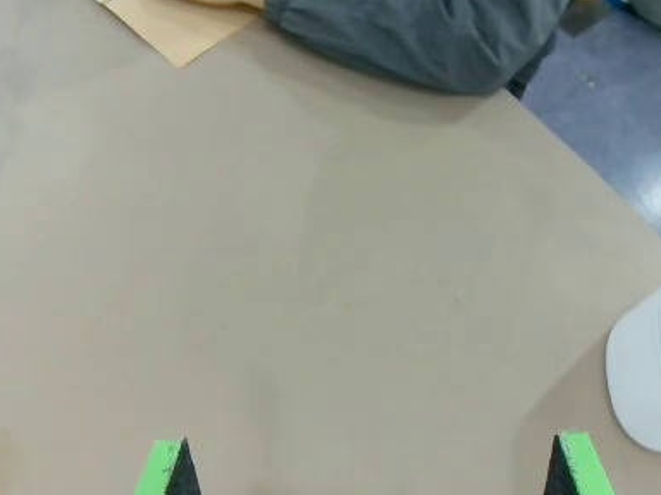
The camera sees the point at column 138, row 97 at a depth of 57.1 centimeters.
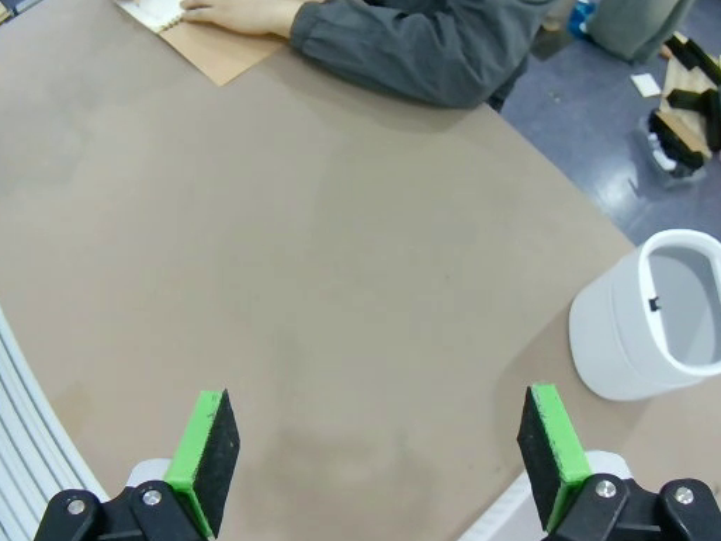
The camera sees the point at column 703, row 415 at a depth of 46.6 centimeters.
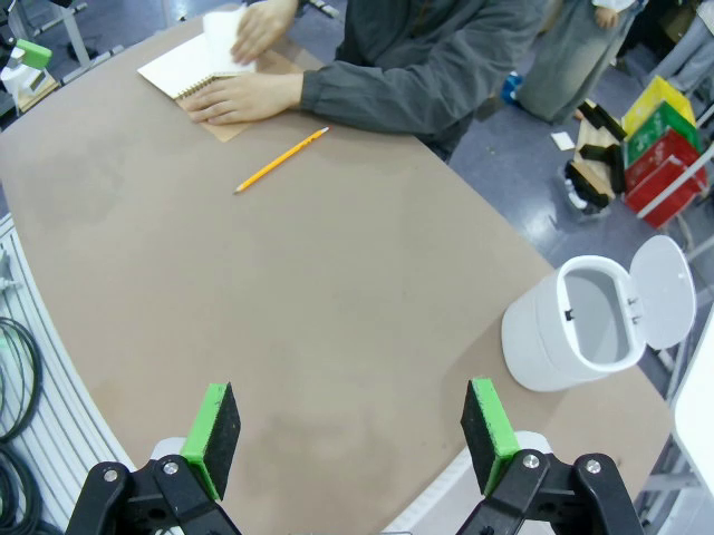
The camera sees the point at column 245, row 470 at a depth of 40.0 centimeters.
